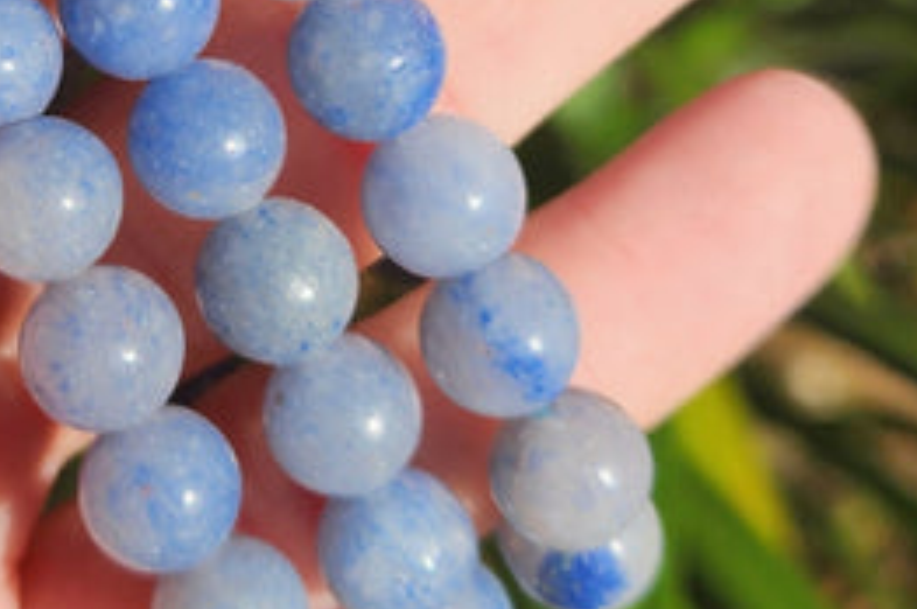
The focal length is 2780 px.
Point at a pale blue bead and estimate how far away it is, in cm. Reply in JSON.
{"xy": [442, 197], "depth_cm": 17.3}
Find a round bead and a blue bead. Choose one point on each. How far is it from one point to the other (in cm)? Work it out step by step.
Round bead: pixel (103, 348), depth ≈ 16.6 cm
Blue bead: pixel (162, 491), depth ≈ 16.6 cm
Offset in the image plane ≈ 0.9 cm
Depth offset = 16.6 - 16.6 = 0.0 cm
Total distance = sqrt(offset in the image plane^2 + depth offset^2) = sqrt(0.9^2 + 0.0^2) = 0.9 cm
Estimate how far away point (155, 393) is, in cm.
16.8
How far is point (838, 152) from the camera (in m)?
0.191
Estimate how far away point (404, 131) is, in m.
0.175
